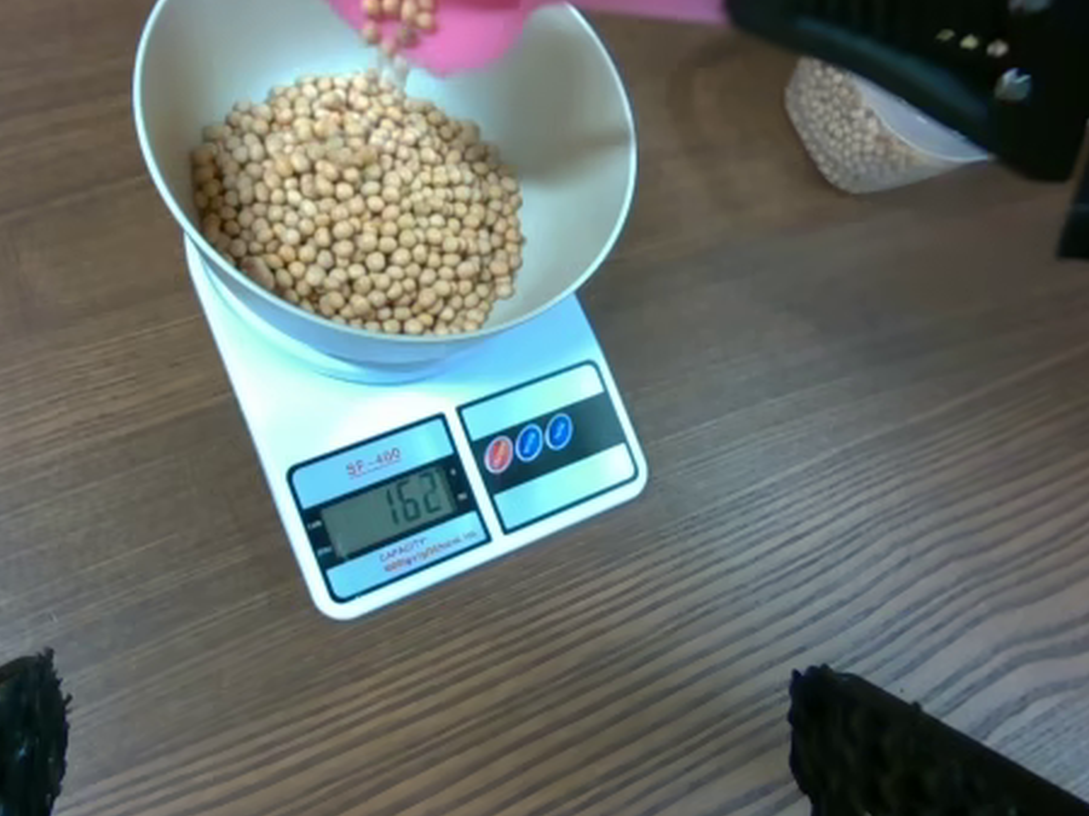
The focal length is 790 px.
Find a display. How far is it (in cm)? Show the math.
Position in the image: (393, 509)
Edge pixels: (330, 535), (448, 484)
Span in pixels = sqrt((448 - 330)^2 + (535 - 484)^2) = 129 px
True span: about 5.1 cm
Distance = focal length * true span / span in pixels = 790 * 5.1 / 129 = 31.2 cm
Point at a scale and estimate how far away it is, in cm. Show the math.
Position in the image: (441, 461)
Edge pixels: (251, 436), (579, 310)
Span in pixels = sqrt((579 - 251)^2 + (436 - 310)^2) = 351 px
True span: about 14.9 cm
Distance = focal length * true span / span in pixels = 790 * 14.9 / 351 = 33.5 cm
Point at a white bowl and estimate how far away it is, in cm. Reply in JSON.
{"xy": [233, 42], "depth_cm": 28.4}
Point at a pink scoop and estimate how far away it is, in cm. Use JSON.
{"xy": [475, 35], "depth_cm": 22.8}
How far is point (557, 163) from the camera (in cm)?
31.2
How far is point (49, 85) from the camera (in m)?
0.34
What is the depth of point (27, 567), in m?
0.29
